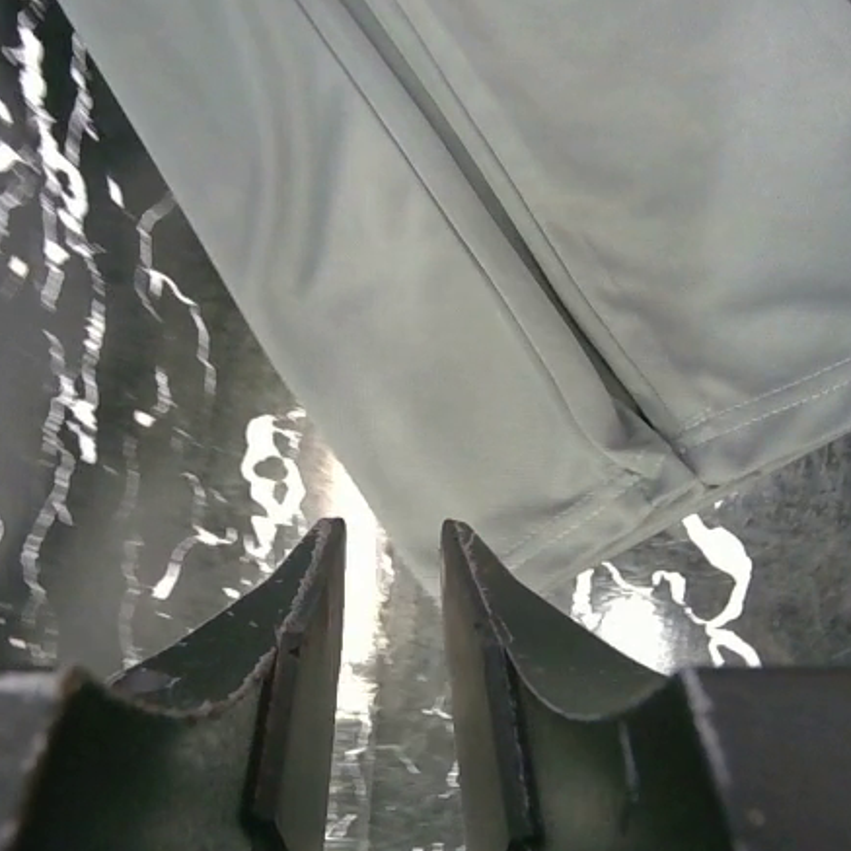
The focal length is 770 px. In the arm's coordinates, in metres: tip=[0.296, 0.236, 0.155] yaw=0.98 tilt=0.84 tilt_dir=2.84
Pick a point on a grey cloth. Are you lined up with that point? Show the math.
Grey cloth: pixel (583, 242)
Spot straight below the gripper: (509, 466)
Error right in the image ≈ 0.025 m
Error up in the image ≈ 0.079 m
Image right, in the arm's axes = (cos(yaw), sin(yaw)) = (cos(0.98), sin(0.98)) = (0.557, 0.830)
Image up, in the arm's axes = (-sin(yaw), cos(yaw)) = (-0.830, 0.557)
Move = error right * image right + error up * image up = 0.025 * (0.557, 0.830) + 0.079 * (-0.830, 0.557) = (-0.052, 0.065) m
New position = tip + move = (0.296, 0.236) + (-0.052, 0.065) = (0.244, 0.301) m
Length of the move = sqrt((-0.052)^2 + 0.065^2) = 0.083 m
Lined up (within 0.02 m)? 0.083 >= 0.02, so no
